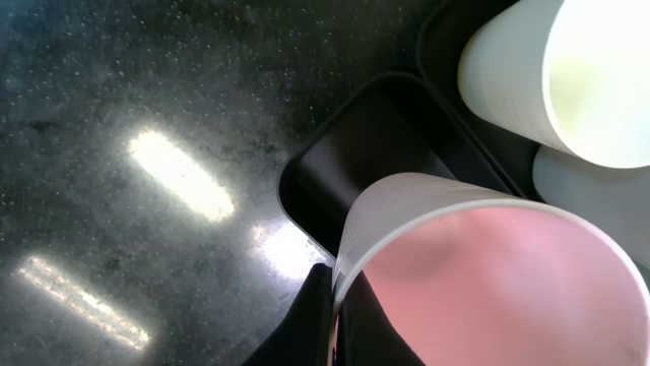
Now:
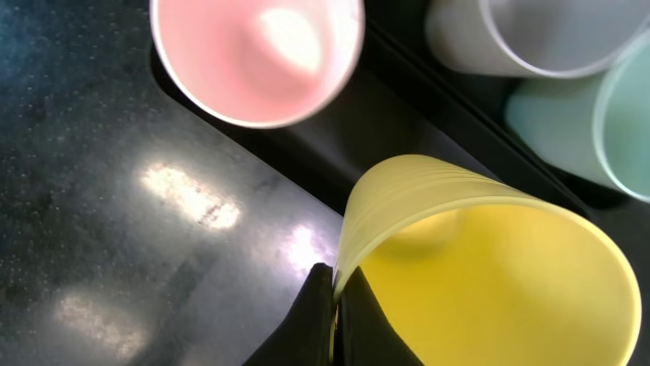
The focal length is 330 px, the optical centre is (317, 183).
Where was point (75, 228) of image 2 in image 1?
[143, 297]
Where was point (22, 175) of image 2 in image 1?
[98, 239]
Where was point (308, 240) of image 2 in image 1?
hidden
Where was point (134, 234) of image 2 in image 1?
[203, 310]
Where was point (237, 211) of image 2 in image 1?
hidden
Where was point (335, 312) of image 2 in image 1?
on the gripper
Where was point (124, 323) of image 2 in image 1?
out of view
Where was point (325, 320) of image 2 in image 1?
on the gripper
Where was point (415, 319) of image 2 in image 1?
out of view
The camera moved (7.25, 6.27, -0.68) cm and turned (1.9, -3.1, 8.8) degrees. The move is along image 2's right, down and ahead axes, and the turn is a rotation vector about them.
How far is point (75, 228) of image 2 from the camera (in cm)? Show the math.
Match in image 1: (143, 297)
Lens distortion: small
Corrected for the turn = (143, 297) rotated by (-1.9, 3.1, -8.8) degrees = (183, 330)
Shift in x = 183 − 75 = 108 px
Pixels from centre = 183 − 317 = -134 px
Depth = (focal length × move right − pixels from centre × move ahead) / shift = (330 × 7.25 − (-134) × (-0.68)) / 108 = (2392.5 − 91.12) / 108 = 2301.38 / 108 = 21.3 cm
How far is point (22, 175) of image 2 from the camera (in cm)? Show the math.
Match in image 1: (98, 239)
Lens distortion: small
Corrected for the turn = (98, 239) rotated by (-1.9, 3.1, -8.8) degrees = (133, 279)
Shift in x = 133 − 22 = 111 px
Pixels from centre = 133 − 317 = -184 px
Depth = (focal length × move right − pixels from centre × move ahead) / shift = (330 × 7.25 − (-184) × (-0.68)) / 111 = (2392.5 − 125.12) / 111 = 2267.38 / 111 = 20.4 cm
